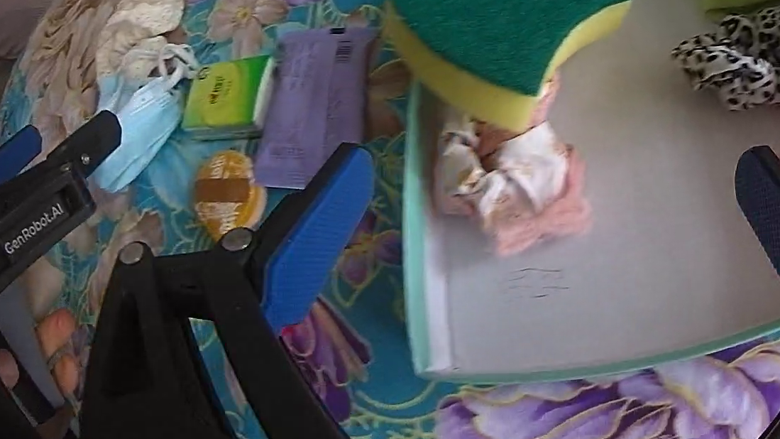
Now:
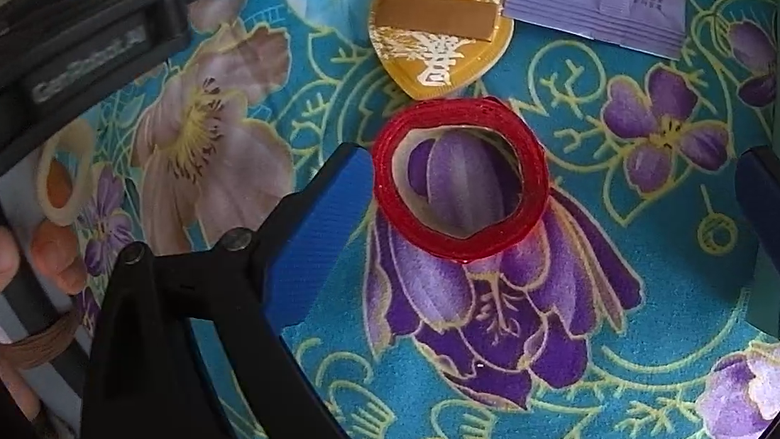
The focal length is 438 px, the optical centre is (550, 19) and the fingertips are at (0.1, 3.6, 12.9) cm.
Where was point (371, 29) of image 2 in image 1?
[195, 204]
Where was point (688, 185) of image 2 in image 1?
[381, 276]
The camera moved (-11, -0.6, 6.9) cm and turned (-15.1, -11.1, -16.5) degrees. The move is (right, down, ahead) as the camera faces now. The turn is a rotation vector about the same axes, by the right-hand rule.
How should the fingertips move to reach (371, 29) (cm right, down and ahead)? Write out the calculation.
Match in image 1: (195, 204)
Lens distortion: too large to triangulate
Estimated depth ≈ 14.4 cm
Right of the camera ≈ -6.3 cm
Down from the camera ≈ 0.3 cm
From the fingertips = (right, down, depth) − fingertips = (-6.3, 0.3, 14.4) − (0.1, 3.6, 12.9) = (-6.4, -3.3, 1.5) cm
Between the fingers? no
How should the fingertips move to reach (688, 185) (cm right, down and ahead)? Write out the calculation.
Match in image 1: (381, 276)
Lens distortion: too large to triangulate
Estimated depth ≈ 13.0 cm
Right of the camera ≈ 4.5 cm
Down from the camera ≈ 5.4 cm
From the fingertips = (right, down, depth) − fingertips = (4.5, 5.4, 13.0) − (0.1, 3.6, 12.9) = (4.4, 1.8, 0.1) cm
Between the fingers? maybe
